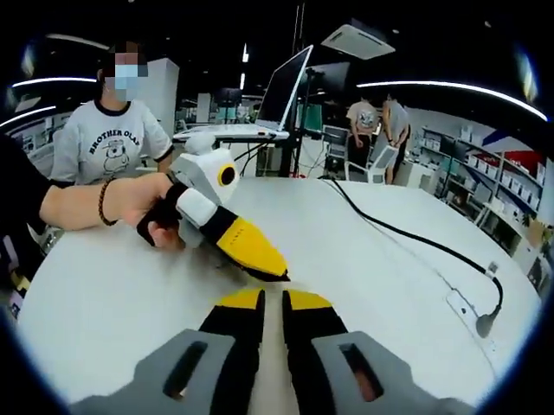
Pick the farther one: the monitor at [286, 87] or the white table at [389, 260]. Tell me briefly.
The monitor, I'd say.
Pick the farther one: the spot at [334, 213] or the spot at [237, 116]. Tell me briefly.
The spot at [237, 116], I'd say.
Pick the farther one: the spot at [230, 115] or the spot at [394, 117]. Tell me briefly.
The spot at [230, 115], I'd say.
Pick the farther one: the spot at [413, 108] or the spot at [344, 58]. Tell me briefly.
The spot at [413, 108], I'd say.
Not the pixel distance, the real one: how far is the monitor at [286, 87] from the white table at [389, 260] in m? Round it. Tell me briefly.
Looks like 0.4m.
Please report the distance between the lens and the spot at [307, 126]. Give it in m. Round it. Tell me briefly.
Somewhere near 1.6m.
